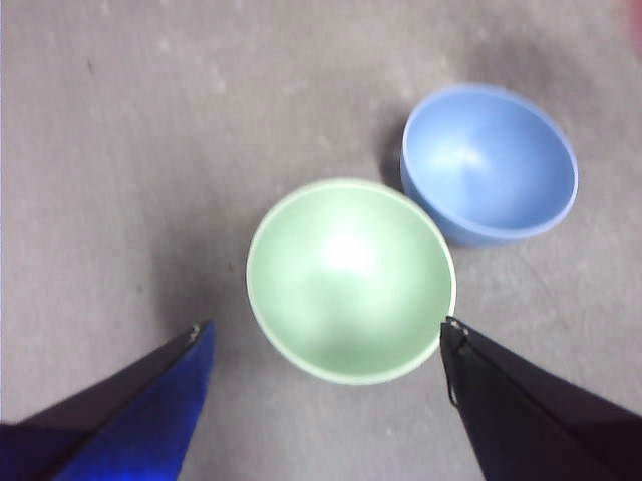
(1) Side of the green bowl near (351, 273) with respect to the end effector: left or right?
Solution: Right for the green bowl near (351, 273).
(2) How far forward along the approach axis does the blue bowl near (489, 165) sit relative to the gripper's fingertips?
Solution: Approximately 34.5 cm.
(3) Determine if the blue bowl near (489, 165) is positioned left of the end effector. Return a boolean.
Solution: False
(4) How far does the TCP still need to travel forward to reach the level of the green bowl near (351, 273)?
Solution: 25.8 cm along the approach axis.
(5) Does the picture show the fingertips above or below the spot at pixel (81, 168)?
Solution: The fingertips appear below the spot at pixel (81, 168) in the picture.
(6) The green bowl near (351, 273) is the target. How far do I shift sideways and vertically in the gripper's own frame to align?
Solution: Move 1.9 cm to the right and 9.5 cm down.
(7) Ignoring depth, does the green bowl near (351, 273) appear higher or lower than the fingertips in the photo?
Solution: In the photo, the green bowl near (351, 273) appears higher than the fingertips.
